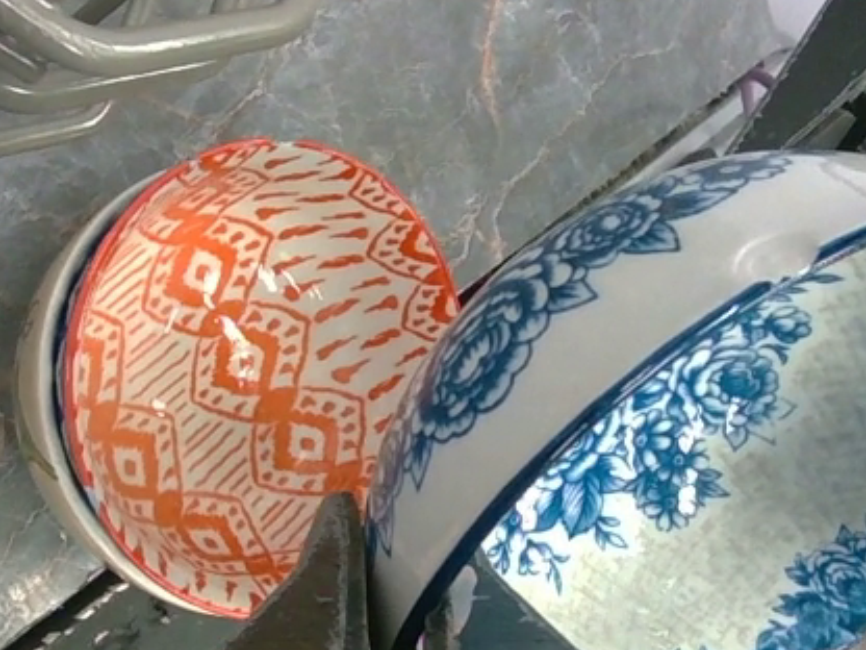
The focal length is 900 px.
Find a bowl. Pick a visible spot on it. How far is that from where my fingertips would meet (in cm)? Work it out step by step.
Where the fingertips would meet: pixel (402, 517), depth ~ 14.9 cm
Bowl: pixel (261, 313), depth ~ 26.4 cm
Forward = object depth - fingertip depth = 26.4 - 14.9 = 11.5 cm
Right of the fingertips ~ -4.3 cm
Down from the fingertips ~ -4.5 cm
Total distance = sqrt(forward**2 + right**2 + down**2) = sqrt(11.5**2 + (-4.3)**2 + (-4.5)**2) = 13.1 cm
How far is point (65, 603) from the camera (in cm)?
26.0
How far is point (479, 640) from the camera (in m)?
0.088
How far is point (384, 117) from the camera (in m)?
0.358
